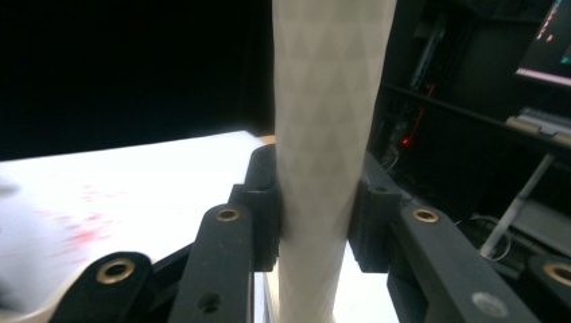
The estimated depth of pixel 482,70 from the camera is 1.55 meters.
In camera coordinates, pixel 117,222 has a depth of 0.32 meters.
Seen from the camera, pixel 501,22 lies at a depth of 1.47 meters.
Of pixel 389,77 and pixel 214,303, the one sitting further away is pixel 389,77.
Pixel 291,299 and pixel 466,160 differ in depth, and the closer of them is pixel 291,299.
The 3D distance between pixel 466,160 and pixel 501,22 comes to 0.72 meters.
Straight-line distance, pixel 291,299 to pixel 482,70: 1.87 meters.
